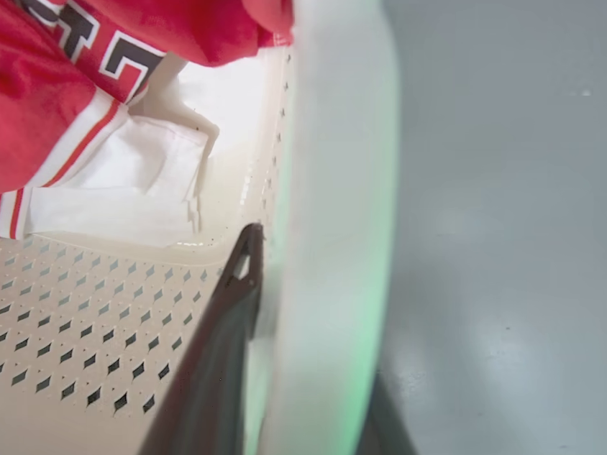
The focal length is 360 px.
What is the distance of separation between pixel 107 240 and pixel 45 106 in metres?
0.108

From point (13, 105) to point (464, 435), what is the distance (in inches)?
15.60

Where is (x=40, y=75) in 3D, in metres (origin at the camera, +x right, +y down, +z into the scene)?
(-0.140, -0.081, 0.171)

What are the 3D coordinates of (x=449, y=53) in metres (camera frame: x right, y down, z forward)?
(0.110, -0.132, 0.272)

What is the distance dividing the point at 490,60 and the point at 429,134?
6.7 cm

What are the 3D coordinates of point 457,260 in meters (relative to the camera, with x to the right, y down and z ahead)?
(0.116, 0.025, 0.283)

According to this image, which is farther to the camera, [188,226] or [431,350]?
[431,350]

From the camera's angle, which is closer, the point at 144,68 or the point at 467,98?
the point at 144,68

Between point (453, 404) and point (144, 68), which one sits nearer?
point (144, 68)

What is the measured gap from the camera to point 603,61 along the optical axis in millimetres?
270

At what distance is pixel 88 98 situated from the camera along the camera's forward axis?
0.609ft

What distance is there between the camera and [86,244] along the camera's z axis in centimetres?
25.1

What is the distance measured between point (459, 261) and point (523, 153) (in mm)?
111

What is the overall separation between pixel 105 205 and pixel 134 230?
0.027 meters

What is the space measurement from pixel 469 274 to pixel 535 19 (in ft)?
0.625

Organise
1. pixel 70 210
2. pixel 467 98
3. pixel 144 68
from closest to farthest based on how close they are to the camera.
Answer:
pixel 144 68, pixel 70 210, pixel 467 98

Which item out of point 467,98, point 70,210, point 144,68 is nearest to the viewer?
point 144,68

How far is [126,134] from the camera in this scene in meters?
0.210

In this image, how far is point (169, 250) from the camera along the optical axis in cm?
25.9

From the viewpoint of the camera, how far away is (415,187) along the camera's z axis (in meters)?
0.320

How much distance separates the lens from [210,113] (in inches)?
8.58

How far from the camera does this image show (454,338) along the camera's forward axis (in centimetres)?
30.6

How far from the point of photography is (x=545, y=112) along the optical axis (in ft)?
0.957
